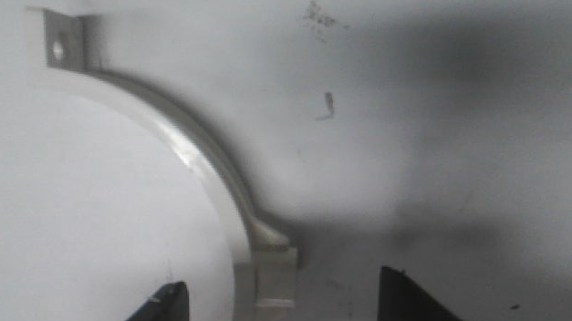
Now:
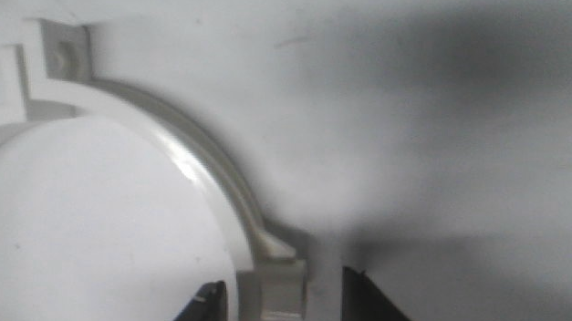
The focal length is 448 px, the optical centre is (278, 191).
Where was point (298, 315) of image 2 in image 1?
moved
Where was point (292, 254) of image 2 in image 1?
moved
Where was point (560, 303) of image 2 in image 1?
out of view
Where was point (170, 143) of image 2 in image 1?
moved
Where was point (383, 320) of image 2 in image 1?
on the gripper
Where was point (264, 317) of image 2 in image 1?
moved
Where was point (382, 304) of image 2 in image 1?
on the gripper
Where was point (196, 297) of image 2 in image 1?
on the gripper
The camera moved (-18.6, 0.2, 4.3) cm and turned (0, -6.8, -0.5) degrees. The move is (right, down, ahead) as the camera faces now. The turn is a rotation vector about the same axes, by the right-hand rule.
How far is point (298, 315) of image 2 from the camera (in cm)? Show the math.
In image 1: it moved, so can't triangulate
Depth by eye: about 13.2 cm
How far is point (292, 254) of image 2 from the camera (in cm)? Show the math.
In image 1: it moved, so can't triangulate
Depth by eye: about 13.2 cm
